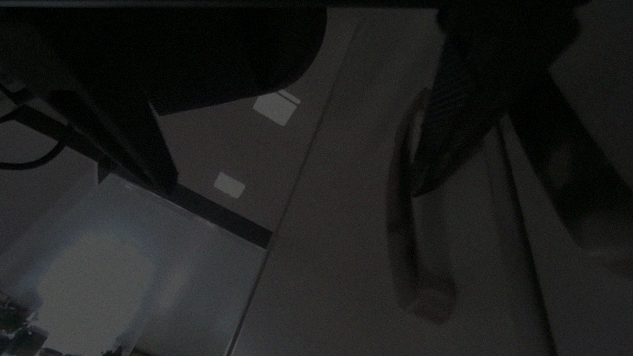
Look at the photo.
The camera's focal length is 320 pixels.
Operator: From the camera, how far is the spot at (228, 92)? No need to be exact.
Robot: Roughly 23 cm.
